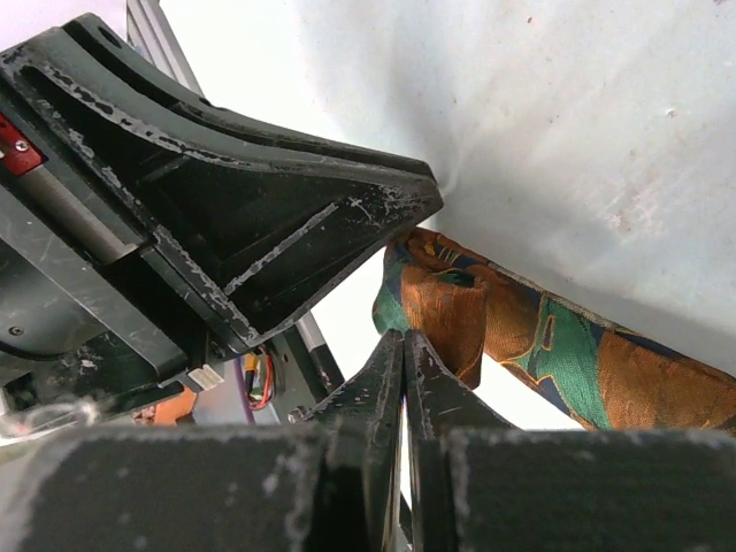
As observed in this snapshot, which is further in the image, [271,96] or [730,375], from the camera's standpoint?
[271,96]

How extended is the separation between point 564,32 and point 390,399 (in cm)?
10.8

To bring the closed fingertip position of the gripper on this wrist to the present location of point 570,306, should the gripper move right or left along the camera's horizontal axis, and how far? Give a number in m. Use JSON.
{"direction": "right", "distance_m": 0.052}

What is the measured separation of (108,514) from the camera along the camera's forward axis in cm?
3.3

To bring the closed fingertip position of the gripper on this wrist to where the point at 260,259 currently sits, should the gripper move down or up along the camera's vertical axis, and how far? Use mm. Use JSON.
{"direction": "up", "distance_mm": 23}

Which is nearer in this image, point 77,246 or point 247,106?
point 77,246

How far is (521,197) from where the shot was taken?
0.155m

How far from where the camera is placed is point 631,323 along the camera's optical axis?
13.4 centimetres

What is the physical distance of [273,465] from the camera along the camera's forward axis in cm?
3.4

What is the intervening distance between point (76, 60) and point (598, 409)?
0.162 m

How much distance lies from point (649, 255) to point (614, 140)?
0.104ft

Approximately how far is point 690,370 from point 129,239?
147 mm

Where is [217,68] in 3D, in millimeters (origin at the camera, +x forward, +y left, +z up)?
(330, 97, 136)

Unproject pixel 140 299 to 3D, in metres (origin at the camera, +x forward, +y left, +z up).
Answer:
(0.142, 0.063, -0.007)

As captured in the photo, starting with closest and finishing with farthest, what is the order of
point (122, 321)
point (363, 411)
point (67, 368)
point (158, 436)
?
point (158, 436) → point (363, 411) → point (122, 321) → point (67, 368)

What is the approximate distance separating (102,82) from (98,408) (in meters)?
0.119

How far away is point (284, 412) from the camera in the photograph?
381 millimetres

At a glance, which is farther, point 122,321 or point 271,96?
point 271,96

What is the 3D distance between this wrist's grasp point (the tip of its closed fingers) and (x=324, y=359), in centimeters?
18.0

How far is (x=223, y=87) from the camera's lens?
33.2 centimetres

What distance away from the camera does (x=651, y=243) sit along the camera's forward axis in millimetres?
124

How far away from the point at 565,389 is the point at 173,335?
117mm

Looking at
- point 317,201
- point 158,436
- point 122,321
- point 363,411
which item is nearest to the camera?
point 158,436

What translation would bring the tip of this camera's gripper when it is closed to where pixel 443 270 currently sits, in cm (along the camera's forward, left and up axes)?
(2.1, -1.5, 2.0)

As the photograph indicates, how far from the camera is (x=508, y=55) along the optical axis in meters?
0.145

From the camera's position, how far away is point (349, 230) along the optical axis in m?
0.169

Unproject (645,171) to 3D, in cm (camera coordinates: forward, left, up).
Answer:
(12.0, -7.1, 2.7)
